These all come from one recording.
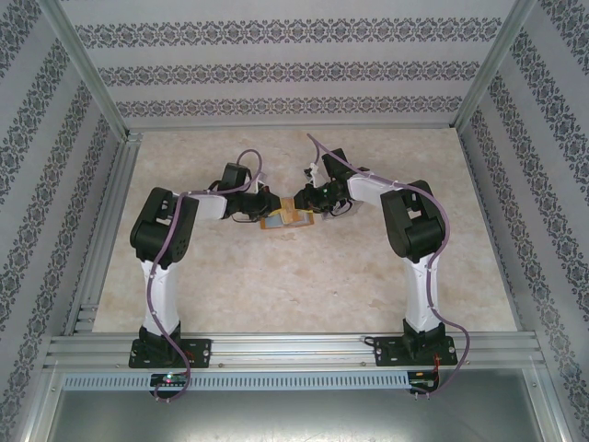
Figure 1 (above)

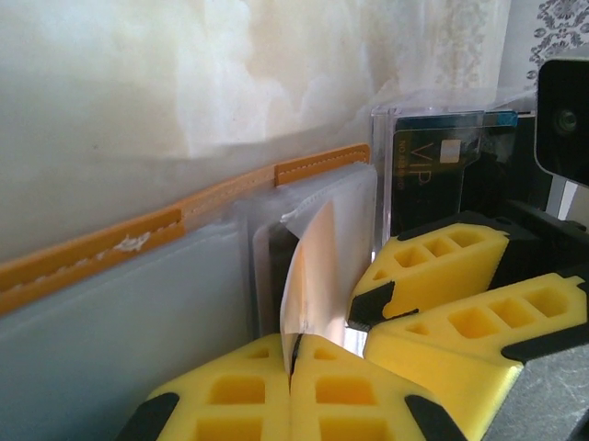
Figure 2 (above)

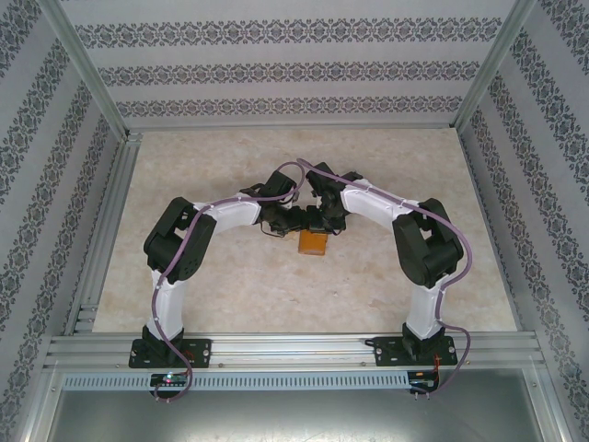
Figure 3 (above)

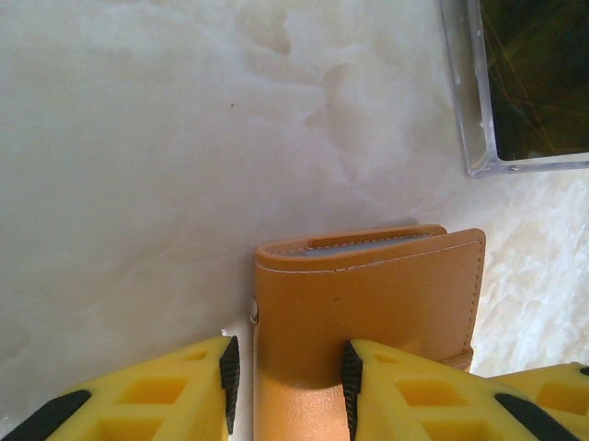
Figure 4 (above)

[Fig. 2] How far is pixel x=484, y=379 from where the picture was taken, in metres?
0.093m.
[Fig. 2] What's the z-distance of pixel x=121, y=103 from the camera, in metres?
0.070m.
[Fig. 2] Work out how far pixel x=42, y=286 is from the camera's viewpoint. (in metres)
0.062m.
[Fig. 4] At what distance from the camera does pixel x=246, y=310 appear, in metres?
0.098m.
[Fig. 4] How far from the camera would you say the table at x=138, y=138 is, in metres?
0.074m.
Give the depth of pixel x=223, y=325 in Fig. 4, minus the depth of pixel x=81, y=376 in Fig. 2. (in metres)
0.024m.
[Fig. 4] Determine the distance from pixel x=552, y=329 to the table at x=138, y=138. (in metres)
0.274m.
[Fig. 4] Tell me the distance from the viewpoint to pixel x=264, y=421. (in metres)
0.095m.
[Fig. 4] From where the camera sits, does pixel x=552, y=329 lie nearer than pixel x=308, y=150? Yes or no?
No.
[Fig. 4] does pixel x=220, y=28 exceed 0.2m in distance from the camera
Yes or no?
No.
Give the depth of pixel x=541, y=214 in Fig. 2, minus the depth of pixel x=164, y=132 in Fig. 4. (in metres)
0.069m.
